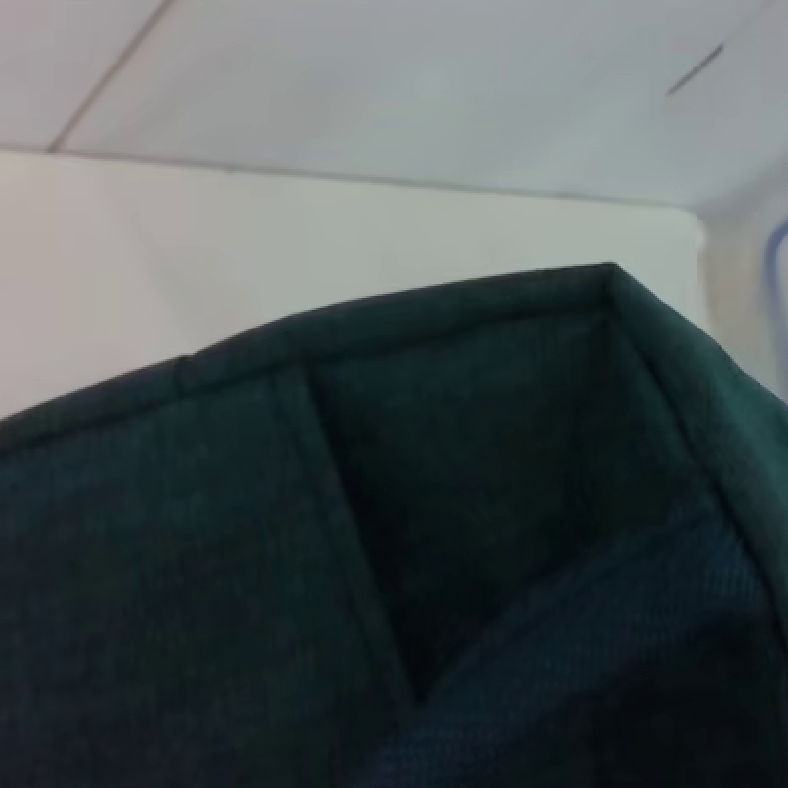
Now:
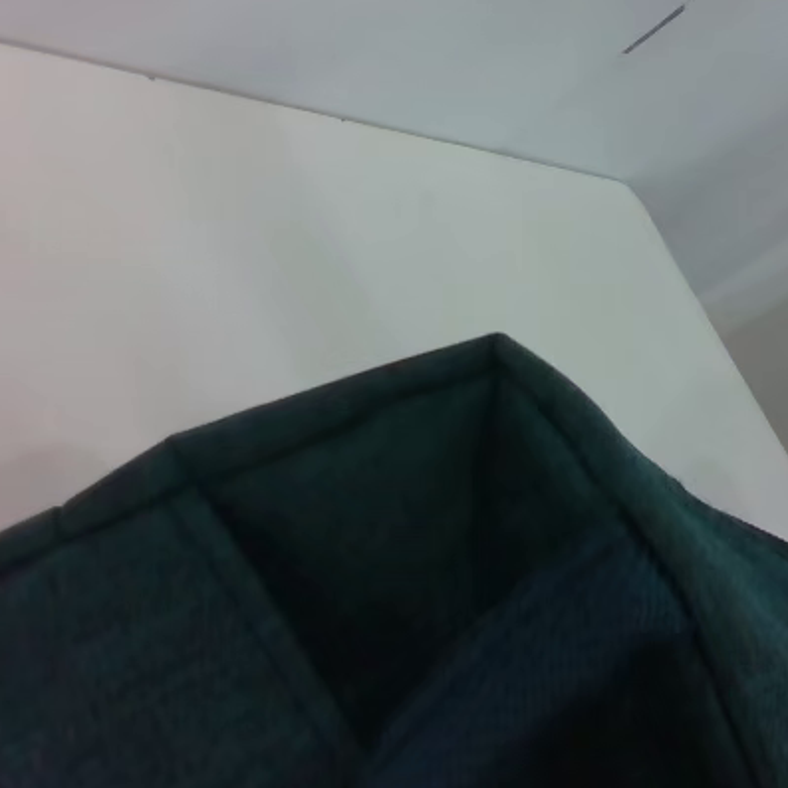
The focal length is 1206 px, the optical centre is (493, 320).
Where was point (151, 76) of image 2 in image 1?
[228, 166]
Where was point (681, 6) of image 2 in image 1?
[719, 45]
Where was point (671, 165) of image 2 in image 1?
[730, 189]
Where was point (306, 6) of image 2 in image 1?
[362, 90]
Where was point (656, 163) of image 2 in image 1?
[713, 188]
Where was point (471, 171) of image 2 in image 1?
[531, 217]
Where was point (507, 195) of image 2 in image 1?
[568, 236]
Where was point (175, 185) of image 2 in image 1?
[256, 265]
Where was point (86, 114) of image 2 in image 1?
[173, 210]
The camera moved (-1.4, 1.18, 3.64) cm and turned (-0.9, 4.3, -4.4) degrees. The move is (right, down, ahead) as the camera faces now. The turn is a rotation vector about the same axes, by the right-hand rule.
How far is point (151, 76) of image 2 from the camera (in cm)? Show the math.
Same point in image 1: (228, 166)
Lens distortion: small
Corrected for the turn = (228, 166) rotated by (0.9, -4.3, 4.4) degrees = (144, 120)
Shift in y = 120 - 76 = 44 px
Pixels from centre = 120 - 320 = -200 px
Depth = (focal length * move down - pixels from centre * move ahead) / shift = (1206 * 1.18 - (-200) * 3.64) / 44 = (1423.08 - (-728)) / 44 = 2151.08 / 44 = 48.9 cm
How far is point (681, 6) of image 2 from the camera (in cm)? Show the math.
Same point in image 1: (719, 45)
Lens distortion: small
Corrected for the turn = (719, 45) rotated by (0.9, -4.3, 4.4) degrees = (648, 43)
Shift in y = 43 - 6 = 37 px
Pixels from centre = 43 - 320 = -277 px
Depth = (focal length * move down - pixels from centre * move ahead) / shift = (1206 * 1.18 - (-277) * 3.64) / 37 = (1423.08 - (-1008.28)) / 37 = 2431.36 / 37 = 65.7 cm
